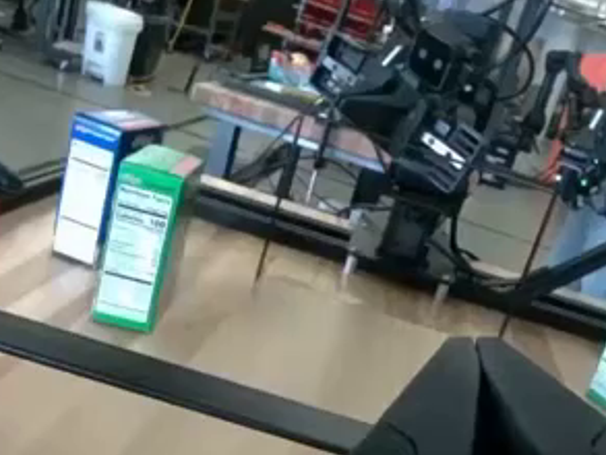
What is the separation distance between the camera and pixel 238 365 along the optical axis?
504mm

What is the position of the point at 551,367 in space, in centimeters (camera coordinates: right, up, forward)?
(24.9, -14.1, 63.9)

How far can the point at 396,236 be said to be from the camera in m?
0.757

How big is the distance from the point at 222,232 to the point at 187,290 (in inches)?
6.81

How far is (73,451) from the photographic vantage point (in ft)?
1.247

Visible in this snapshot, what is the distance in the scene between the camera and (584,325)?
74.6 cm

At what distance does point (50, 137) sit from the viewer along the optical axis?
374.0cm

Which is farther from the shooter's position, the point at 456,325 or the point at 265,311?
the point at 456,325

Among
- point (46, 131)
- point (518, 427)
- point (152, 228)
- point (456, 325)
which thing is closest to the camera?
point (518, 427)

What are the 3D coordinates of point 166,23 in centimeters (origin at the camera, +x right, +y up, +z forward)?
(-92.5, 142.5, 498.1)

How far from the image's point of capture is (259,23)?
4734 mm

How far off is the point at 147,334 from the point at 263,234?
0.291m

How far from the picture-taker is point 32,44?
17.669ft

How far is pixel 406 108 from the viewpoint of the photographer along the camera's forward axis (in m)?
0.591

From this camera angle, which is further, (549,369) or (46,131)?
(46,131)

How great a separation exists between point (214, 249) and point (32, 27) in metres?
5.128

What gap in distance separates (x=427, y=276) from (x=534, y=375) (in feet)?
2.237

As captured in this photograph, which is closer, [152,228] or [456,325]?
[152,228]

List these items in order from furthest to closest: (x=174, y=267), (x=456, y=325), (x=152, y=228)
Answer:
(x=456, y=325)
(x=174, y=267)
(x=152, y=228)

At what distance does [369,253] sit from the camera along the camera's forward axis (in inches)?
30.14

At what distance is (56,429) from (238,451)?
100mm

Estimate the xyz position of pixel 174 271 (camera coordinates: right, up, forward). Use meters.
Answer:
(-0.098, -0.036, 0.555)

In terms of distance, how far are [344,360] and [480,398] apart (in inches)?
18.58
